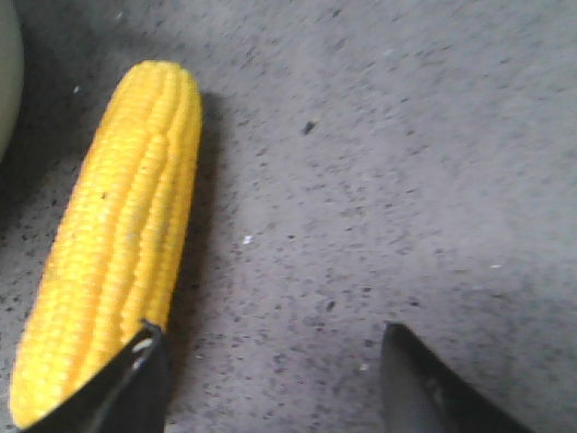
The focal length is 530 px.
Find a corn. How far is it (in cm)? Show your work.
Pixel: (112, 266)
Opposite edges: (57, 232), (176, 271)
Span in the image = sqrt((176 - 57)^2 + (271 - 232)^2) = 125 px
True span ≈ 4.5 cm
Distance = focal length * true span / span in the image = 530 * 4.5 / 125 = 19.1 cm
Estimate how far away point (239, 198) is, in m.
0.242
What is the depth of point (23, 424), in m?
0.174
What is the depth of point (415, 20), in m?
0.275
